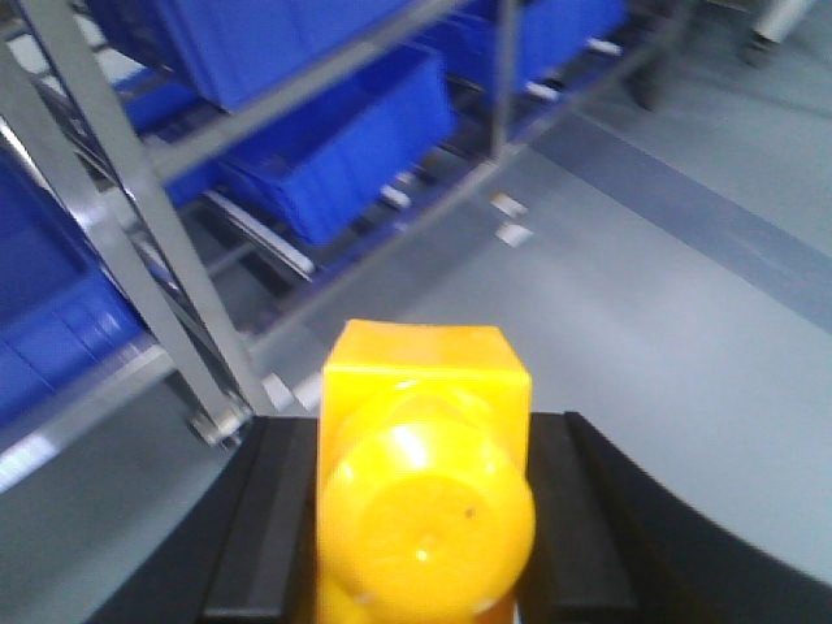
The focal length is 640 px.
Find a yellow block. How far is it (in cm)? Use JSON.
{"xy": [427, 501], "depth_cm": 8.0}
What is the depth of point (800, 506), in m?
1.14
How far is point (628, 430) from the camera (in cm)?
123.4
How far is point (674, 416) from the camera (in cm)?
124.8
